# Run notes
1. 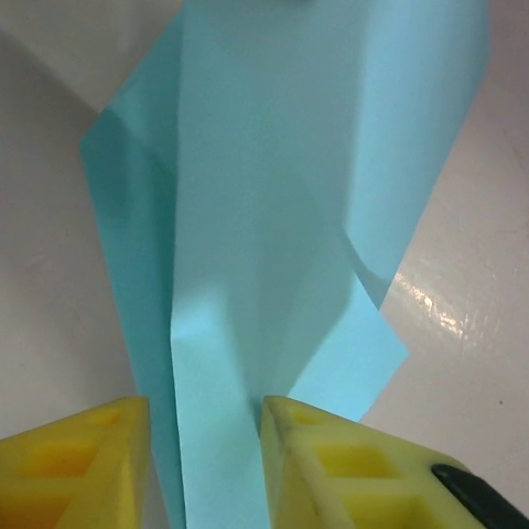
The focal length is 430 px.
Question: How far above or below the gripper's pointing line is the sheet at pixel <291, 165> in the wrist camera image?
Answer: up by 4.1 centimeters

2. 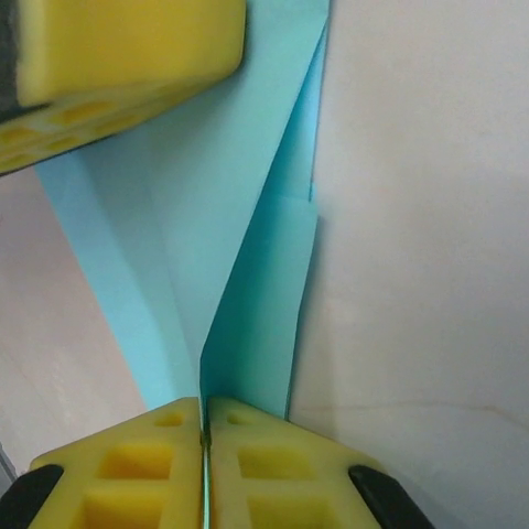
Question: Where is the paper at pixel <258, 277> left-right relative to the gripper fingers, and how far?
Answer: right by 0.9 centimeters

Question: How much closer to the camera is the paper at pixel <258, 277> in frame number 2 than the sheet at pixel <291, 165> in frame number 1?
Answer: 4.7 centimeters

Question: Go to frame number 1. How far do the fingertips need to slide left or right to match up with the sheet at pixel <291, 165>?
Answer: right by 2.5 centimeters

